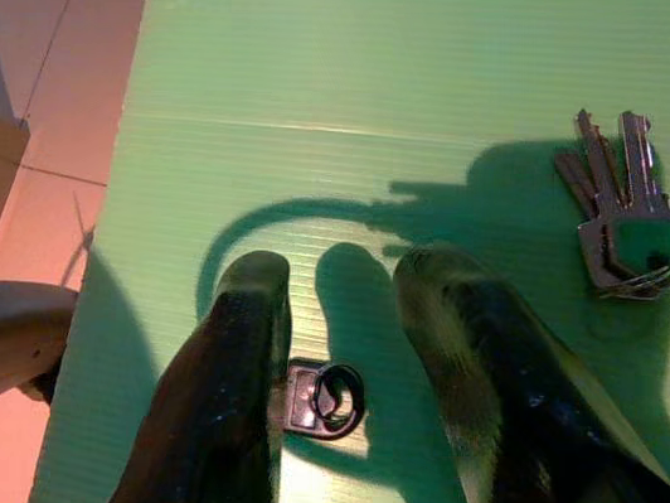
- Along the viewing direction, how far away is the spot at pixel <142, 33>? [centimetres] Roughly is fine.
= 17
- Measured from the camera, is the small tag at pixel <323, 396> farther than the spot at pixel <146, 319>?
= no
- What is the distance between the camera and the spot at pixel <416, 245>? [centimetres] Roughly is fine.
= 15
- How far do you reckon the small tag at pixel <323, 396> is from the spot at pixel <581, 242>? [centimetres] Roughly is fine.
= 8
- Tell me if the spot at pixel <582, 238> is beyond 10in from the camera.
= no
